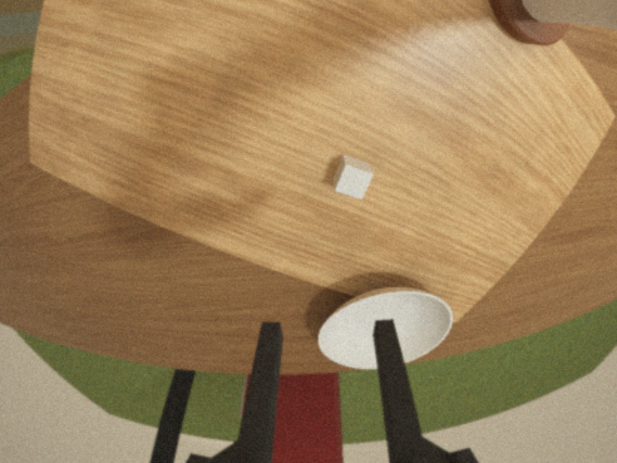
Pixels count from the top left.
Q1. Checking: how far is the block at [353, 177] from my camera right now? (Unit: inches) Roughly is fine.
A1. 9in.

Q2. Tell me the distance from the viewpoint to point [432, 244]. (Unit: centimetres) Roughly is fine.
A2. 30cm.

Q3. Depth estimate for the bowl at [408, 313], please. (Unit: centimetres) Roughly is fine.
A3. 36cm.

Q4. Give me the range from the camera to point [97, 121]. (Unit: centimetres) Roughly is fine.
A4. 22cm.

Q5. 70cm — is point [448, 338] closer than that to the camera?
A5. Yes.

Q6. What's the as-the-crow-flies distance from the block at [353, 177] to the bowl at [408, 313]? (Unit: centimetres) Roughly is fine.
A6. 22cm.

